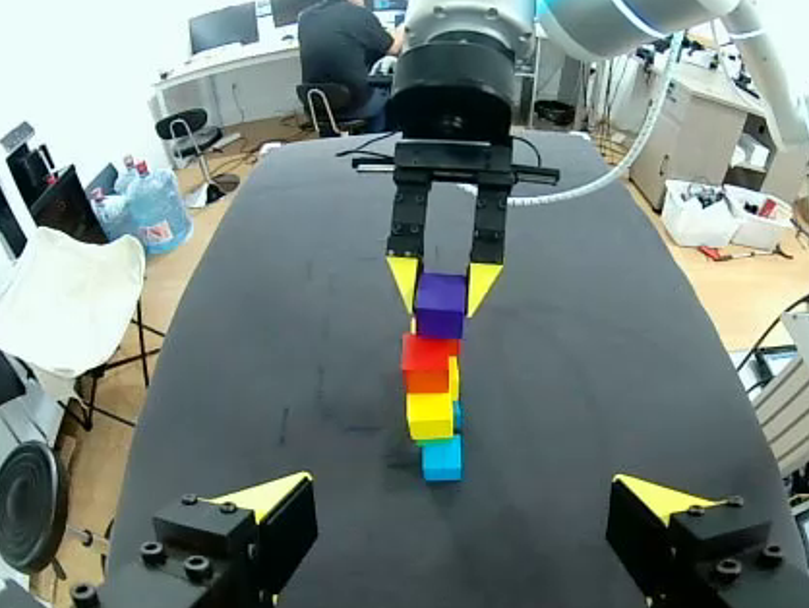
Is the purple cube near (438, 293)'s width under 1.9 centimeters?
=> no
Estimate how far the purple cube near (438, 293) lies from the yellow cube near (430, 411) in the physical scene. Reply in plain English.
=> Roughly 8.1 centimeters.
